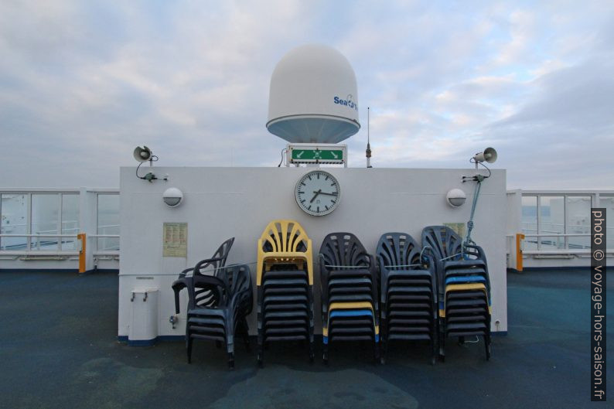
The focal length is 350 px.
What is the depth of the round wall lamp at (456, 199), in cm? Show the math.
Opposite edges: (445, 198), (466, 198)
True size ≈ 25.9 cm
Apparent size = 466 − 445 = 21 px
Distance = focal length × true size ÷ apparent size = 350 × 25.9 ÷ 21 = 431.7 cm
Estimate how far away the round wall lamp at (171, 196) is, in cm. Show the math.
Opposite edges: (162, 197), (183, 197)
True size ≈ 25.6 cm
Apparent size = 183 − 162 = 21 px
Distance = focal length × true size ÷ apparent size = 350 × 25.6 ÷ 21 = 426.7 cm
